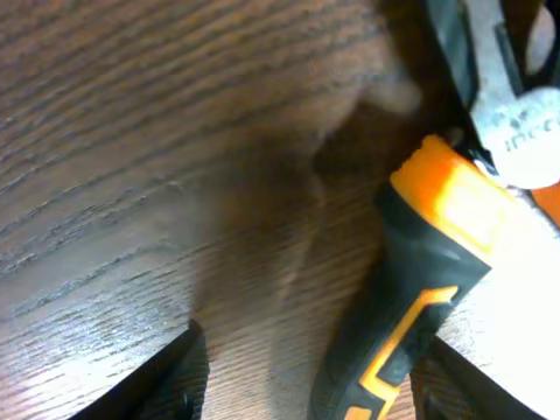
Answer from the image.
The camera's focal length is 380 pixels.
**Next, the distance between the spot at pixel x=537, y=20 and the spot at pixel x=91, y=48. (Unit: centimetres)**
7.8

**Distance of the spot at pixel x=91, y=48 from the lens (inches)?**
2.7

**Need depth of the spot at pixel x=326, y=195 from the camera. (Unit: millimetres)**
78

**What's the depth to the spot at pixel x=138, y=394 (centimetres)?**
6.4

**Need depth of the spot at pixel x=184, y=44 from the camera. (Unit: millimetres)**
67

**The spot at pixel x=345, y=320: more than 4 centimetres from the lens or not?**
yes

